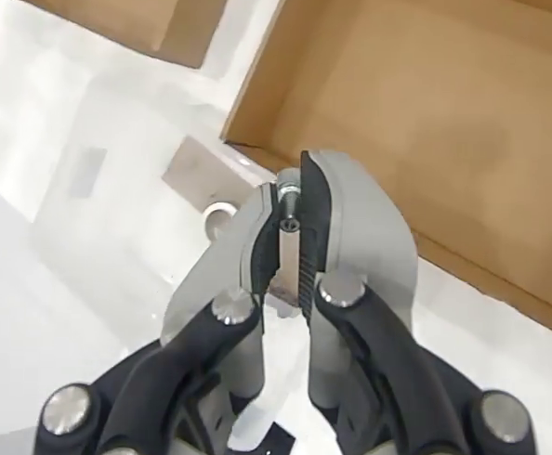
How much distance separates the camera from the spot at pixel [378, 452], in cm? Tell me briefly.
Looking through the camera, the spot at pixel [378, 452] is about 6.7 centimeters away.
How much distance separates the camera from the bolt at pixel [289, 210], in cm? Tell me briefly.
Looking through the camera, the bolt at pixel [289, 210] is about 12.7 centimeters away.
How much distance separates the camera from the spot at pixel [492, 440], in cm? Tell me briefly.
Looking through the camera, the spot at pixel [492, 440] is about 6.9 centimeters away.
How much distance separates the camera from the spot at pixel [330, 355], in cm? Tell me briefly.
Looking through the camera, the spot at pixel [330, 355] is about 9.2 centimeters away.
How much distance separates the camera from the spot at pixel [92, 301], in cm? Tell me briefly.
Looking through the camera, the spot at pixel [92, 301] is about 41.5 centimeters away.
